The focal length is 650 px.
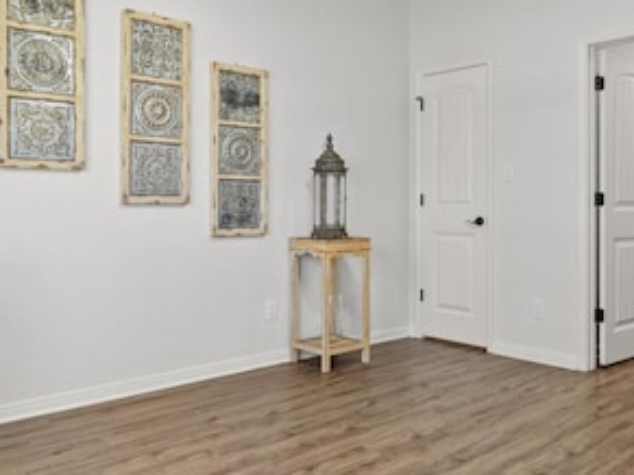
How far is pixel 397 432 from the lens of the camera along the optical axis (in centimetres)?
304

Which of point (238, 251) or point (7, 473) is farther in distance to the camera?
point (238, 251)

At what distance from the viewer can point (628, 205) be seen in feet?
13.9

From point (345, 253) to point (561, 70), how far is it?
185 centimetres

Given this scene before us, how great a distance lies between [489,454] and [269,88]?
8.55 ft

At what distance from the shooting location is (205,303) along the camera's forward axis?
4017 millimetres

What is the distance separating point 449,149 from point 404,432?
2470 millimetres

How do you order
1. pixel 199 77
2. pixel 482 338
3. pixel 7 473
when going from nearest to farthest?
pixel 7 473, pixel 199 77, pixel 482 338

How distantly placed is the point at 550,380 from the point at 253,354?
1.83 meters

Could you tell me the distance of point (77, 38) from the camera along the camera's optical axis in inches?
135

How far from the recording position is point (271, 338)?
432 centimetres

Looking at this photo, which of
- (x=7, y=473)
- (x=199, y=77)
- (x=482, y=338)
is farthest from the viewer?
(x=482, y=338)

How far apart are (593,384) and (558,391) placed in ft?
0.93

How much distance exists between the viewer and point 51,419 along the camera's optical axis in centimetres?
337

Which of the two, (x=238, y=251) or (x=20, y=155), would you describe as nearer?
(x=20, y=155)

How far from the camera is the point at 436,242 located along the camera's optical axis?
4.99 m

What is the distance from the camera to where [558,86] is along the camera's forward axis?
411 cm

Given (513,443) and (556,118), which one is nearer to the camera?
(513,443)

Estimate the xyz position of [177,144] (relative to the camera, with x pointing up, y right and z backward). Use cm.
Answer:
(54, -79, -385)

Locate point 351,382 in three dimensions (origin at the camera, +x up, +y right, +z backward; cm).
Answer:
(-84, 22, -389)

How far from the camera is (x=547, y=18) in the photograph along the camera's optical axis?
163 inches

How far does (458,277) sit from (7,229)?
9.78 ft

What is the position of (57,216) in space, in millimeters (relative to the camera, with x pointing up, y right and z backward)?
(116, -1302, -3470)
